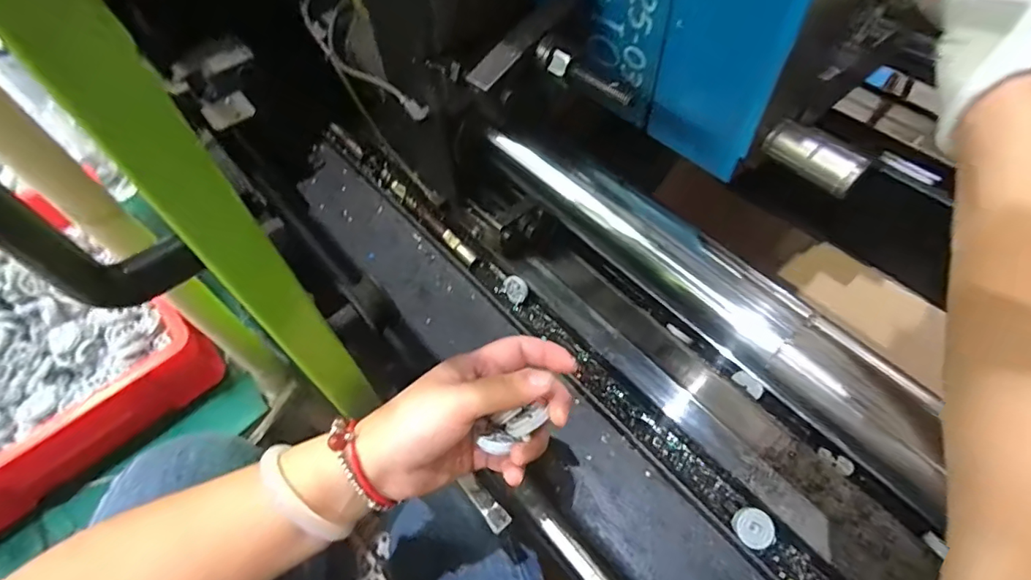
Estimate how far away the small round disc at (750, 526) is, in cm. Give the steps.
Edge pixels: (732, 528), (775, 528)
Actual size ~ 3.5 cm
Size in the image = 775 - 732 = 43 px
Focal length ~ 510 px
Distance = focal length * actual size / size in the image = 510 * 3.5 / 43 = 41.5 cm
